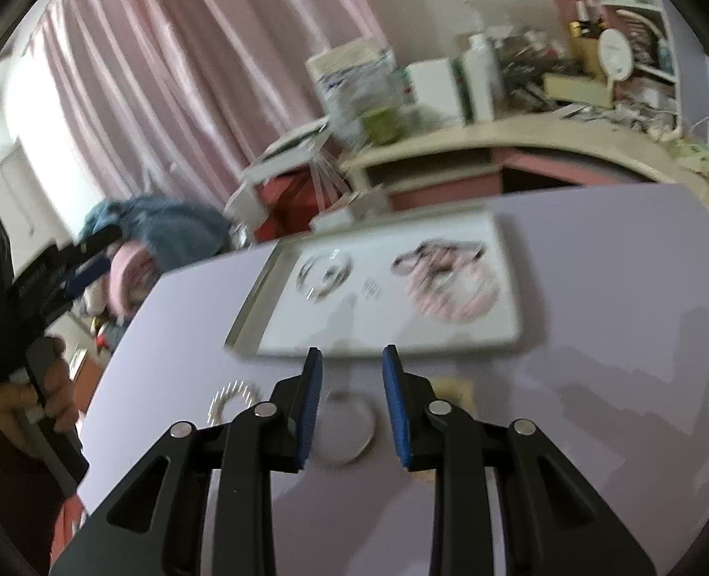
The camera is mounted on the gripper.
camera to pixel 193,269 distance pls
Roughly is fine. Around 551 millimetres.
Give me the range from the camera to pixel 458,397. Roughly is fine. The depth is 165 millimetres.
Which has the lower depth value, pixel 250,146 or pixel 461,157? Pixel 461,157, I think.
Find the depth of pixel 176,226. Roughly is fine. I'd say 950 millimetres.
